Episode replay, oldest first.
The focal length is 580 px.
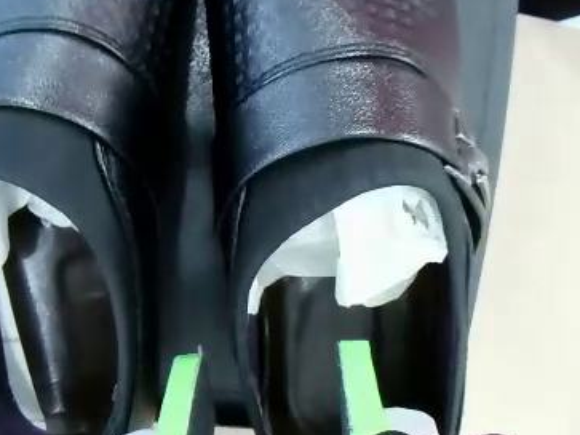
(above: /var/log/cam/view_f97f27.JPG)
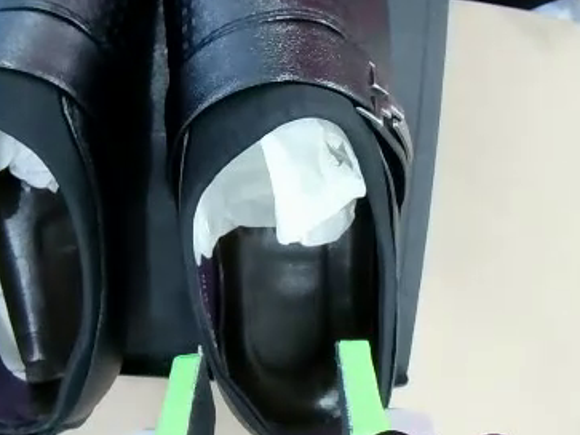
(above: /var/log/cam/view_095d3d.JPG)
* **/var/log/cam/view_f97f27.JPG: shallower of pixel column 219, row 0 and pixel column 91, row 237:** Pixel column 91, row 237.
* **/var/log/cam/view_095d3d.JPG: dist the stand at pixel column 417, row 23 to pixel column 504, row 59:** 14 cm.
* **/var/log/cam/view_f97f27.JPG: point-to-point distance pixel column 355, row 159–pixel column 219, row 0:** 7 cm.
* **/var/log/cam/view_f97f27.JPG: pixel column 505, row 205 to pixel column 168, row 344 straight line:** 20 cm.
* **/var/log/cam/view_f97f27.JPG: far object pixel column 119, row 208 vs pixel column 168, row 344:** Pixel column 168, row 344.
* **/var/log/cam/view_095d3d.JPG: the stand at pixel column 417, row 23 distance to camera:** 24 cm.
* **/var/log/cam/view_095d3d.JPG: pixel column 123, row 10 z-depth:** 19 cm.
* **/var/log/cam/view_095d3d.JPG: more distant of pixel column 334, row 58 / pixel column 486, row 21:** Pixel column 486, row 21.
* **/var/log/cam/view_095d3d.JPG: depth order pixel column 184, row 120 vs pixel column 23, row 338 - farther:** Pixel column 23, row 338.
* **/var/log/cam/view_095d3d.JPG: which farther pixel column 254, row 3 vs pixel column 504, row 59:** Pixel column 504, row 59.
